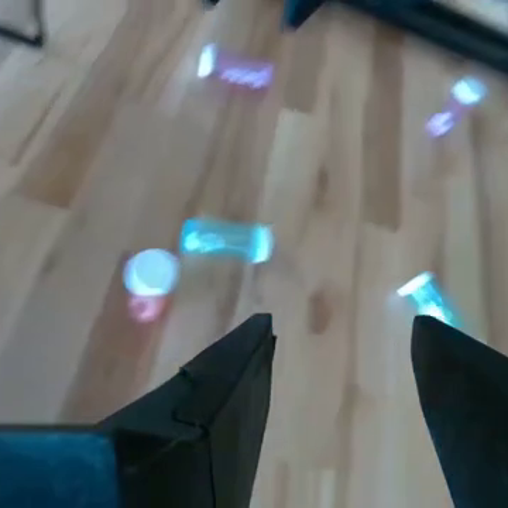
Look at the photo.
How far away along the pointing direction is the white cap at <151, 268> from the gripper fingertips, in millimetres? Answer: roughly 148 mm
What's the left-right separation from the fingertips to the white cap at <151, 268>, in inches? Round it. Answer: left by 4 in
